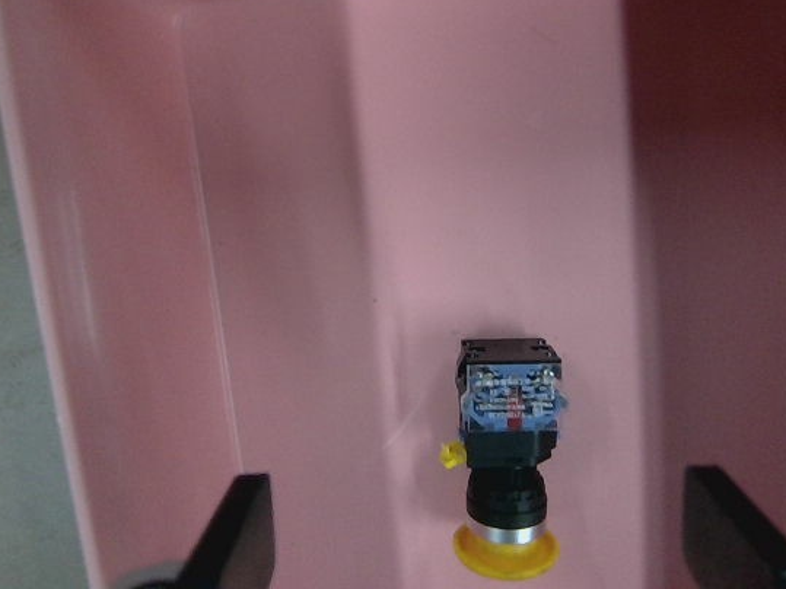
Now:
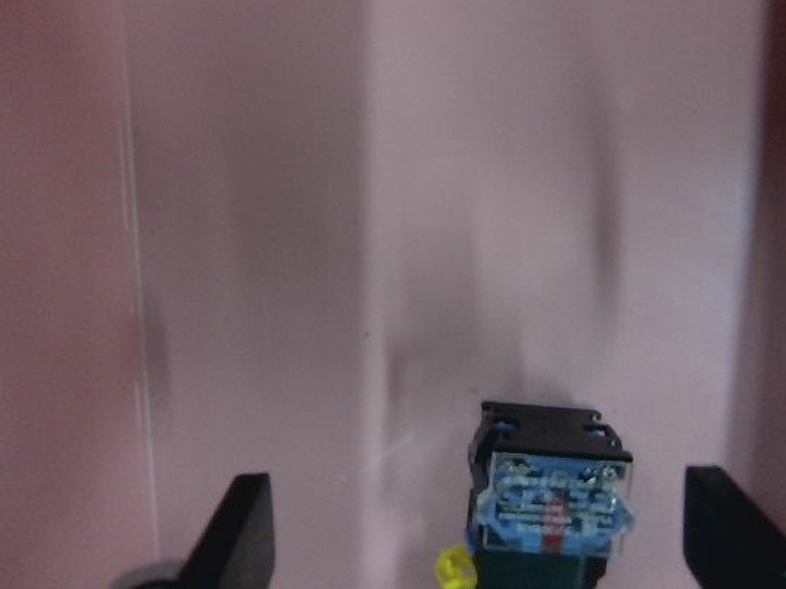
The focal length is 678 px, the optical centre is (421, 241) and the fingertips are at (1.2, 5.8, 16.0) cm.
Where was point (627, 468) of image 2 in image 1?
[559, 367]
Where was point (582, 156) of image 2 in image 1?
[510, 163]
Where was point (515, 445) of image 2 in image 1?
[482, 359]
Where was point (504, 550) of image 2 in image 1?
[482, 432]
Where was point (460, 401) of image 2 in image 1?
[446, 342]
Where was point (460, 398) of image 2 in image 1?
[446, 339]
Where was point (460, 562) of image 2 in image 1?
[455, 449]
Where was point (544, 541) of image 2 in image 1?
[509, 423]
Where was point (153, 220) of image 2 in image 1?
[220, 235]
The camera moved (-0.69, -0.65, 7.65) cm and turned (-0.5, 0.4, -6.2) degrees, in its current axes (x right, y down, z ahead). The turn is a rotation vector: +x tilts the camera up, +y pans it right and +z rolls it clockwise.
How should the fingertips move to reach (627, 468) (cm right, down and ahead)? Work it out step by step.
Match in image 1: (559, 367)
Lens distortion: small
Without the rotation = (559, 367) rotated by (0.5, -0.4, 6.2) degrees = (540, 375)
Disparity in y = 375 − 468 = -93 px
Pixels from centre = 375 − 241 = 134 px
Depth = (focal length × move down − pixels from centre × move ahead) ÷ disparity = (678 × (-0.65) − 134 × 7.65) ÷ (-93) = (-440.7 − 1025.1) ÷ (-93) = -1465.8 ÷ (-93) = 15.8 cm
Right of the camera = (x − centre x) × depth ÷ focal length = (627 − 421) × 15.8 ÷ 678 = 4.8 cm
Down from the camera = (y − centre y) × depth ÷ focal length = (468 − 241) × 15.8 ÷ 678 = 5.3 cm
From the fingertips = (right, down, depth) − fingertips = (4.8, 5.3, 15.8) − (1.2, 5.8, 16.0) = (3.6, -0.5, -0.2) cm
Between the fingers? maybe
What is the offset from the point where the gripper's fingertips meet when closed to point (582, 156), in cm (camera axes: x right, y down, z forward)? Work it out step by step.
Match in image 1: (510, 163)
Lens distortion: small
Without the rotation = (510, 163) rotated by (0.5, -0.4, 6.2) degrees = (514, 167)
Disparity in x = 514 − 582 = -68 px
Pixels from centre = 514 − 421 = 93 px
Depth = (focal length × move right − pixels from centre × move ahead) ÷ disparity = (678 × (-0.69) − 93 × 7.65) ÷ (-68) = (-467.82 − 711.45) ÷ (-68) = -1179.27 ÷ (-68) = 17.3 cm
Right of the camera = (x − centre x) × depth ÷ focal length = (582 − 421) × 17.3 ÷ 678 = 4.1 cm
Down from the camera = (y − centre y) × depth ÷ focal length = (156 − 241) × 17.3 ÷ 678 = -2.2 cm
From the fingertips = (right, down, depth) − fingertips = (4.1, -2.2, 17.3) − (1.2, 5.8, 16.0) = (2.9, -8.0, 1.3) cm
Between the fingers? no
